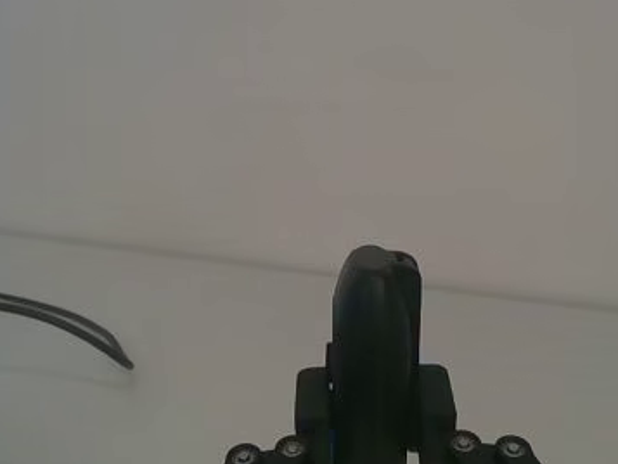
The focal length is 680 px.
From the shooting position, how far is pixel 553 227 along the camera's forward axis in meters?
0.47

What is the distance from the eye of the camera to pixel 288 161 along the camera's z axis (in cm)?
51.7

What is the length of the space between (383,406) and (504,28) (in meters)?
0.34

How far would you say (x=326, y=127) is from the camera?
0.49 m

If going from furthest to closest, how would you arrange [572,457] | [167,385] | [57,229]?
[57,229] → [167,385] → [572,457]

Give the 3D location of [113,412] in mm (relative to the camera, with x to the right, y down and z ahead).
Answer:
(-112, 104, 392)

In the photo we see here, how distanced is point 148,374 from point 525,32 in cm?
31.7

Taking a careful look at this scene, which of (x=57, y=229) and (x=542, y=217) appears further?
(x=57, y=229)

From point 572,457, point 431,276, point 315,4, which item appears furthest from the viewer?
point 431,276

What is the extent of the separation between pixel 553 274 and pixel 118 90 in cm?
35.6

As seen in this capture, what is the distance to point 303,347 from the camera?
445 mm

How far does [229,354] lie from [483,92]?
0.24m

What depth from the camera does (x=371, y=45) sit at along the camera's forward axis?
0.46 metres

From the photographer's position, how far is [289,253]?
55.0cm

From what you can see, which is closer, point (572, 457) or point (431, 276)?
point (572, 457)

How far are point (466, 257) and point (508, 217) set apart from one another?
0.04m

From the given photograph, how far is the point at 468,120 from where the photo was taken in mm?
461

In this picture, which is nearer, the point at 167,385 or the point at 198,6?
the point at 167,385

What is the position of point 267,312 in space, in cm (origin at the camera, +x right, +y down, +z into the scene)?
(-2.9, 5.8, 48.6)

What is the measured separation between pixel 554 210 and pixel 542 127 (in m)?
0.06

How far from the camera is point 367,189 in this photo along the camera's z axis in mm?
506

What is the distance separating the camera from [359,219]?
518 mm

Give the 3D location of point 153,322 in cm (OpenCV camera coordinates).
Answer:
(-10.8, 6.4, 47.6)
